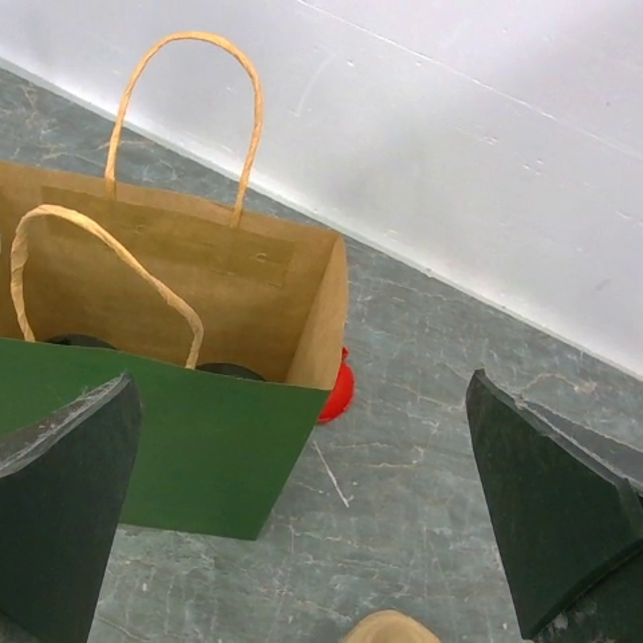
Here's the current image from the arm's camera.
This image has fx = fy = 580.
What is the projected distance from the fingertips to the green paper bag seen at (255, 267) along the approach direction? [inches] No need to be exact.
7 in
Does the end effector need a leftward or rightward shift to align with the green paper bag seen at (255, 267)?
Left
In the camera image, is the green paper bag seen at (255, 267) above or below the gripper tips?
Above
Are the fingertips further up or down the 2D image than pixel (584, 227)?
Down
